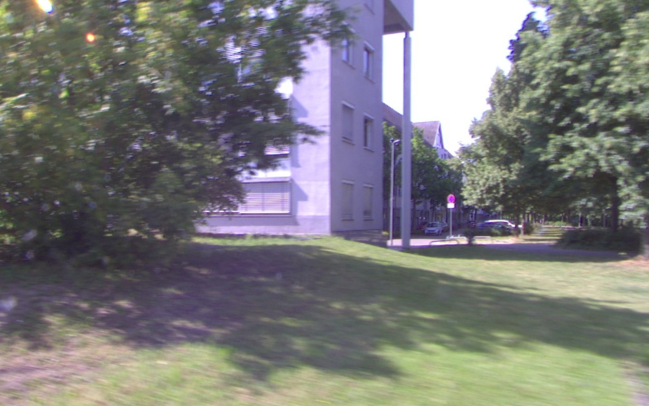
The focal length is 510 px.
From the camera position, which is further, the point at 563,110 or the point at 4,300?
the point at 563,110

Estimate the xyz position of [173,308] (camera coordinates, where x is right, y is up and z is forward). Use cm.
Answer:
(-174, -117, 564)

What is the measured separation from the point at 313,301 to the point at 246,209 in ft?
46.5

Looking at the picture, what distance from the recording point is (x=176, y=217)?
6659 millimetres

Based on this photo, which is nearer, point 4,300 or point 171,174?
point 4,300

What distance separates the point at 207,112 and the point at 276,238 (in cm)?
854

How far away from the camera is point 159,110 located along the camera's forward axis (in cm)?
794

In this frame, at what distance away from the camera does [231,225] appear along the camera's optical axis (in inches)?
811

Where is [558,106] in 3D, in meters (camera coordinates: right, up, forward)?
(7.58, 3.02, 17.90)

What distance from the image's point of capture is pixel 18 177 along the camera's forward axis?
6283 mm

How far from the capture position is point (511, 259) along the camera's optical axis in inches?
760

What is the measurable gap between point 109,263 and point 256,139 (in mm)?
2760

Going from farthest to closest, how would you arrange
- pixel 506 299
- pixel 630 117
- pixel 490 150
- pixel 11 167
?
pixel 490 150 > pixel 630 117 > pixel 506 299 > pixel 11 167

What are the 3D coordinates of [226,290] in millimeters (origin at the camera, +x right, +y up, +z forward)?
(-1309, -1125, 6605)

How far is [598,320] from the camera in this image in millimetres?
7290

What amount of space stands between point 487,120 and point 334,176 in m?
18.8

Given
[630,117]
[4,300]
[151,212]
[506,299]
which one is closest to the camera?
[4,300]

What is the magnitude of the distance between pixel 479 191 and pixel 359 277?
29.2 m

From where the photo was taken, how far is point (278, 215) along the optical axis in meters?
20.1

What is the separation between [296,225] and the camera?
1979cm

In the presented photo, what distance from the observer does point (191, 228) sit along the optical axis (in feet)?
21.2

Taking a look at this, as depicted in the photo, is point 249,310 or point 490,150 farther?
point 490,150

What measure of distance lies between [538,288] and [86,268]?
8.53 m
